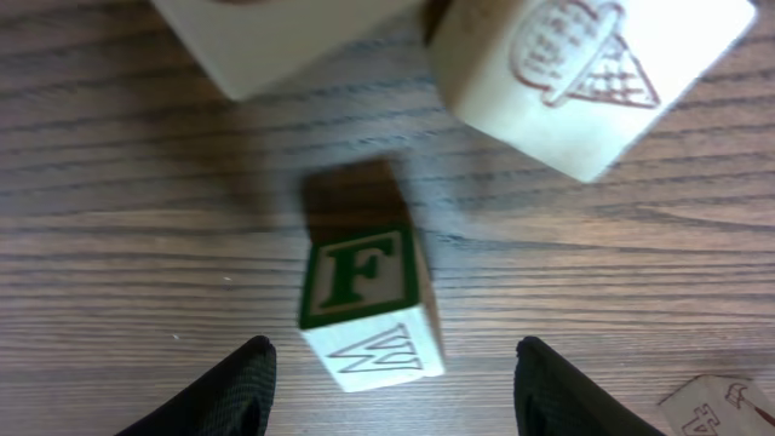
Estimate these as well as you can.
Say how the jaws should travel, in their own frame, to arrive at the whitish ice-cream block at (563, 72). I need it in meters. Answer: right 0.025 / up 0.067 / back 0.014
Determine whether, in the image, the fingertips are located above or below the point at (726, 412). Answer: above
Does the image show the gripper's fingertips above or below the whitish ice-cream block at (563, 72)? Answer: below
